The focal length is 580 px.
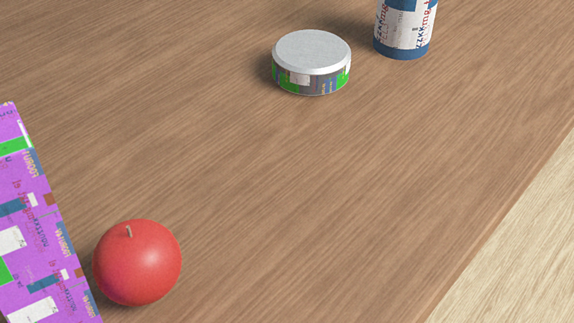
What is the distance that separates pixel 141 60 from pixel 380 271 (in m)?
0.377

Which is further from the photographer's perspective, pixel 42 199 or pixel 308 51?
pixel 308 51

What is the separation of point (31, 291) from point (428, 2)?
1.599 feet

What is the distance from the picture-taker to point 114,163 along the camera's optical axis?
1.782 ft

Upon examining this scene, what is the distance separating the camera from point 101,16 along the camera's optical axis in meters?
0.737

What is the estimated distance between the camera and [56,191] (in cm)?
51.6

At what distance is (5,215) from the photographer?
0.907 feet

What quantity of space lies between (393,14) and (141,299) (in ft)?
1.336

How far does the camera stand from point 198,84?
2.076 ft

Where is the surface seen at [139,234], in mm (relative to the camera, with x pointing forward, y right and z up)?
(407, -103, -51)

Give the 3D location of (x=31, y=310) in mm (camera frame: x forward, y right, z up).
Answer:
(324, -142, -83)

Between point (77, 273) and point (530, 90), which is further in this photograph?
point (530, 90)

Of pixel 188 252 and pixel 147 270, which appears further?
pixel 188 252

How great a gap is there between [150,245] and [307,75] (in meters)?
0.268

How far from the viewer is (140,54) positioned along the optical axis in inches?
26.57

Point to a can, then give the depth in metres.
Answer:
(311,63), 0.602 metres

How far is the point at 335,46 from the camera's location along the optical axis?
2.053ft

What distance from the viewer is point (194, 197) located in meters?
0.512
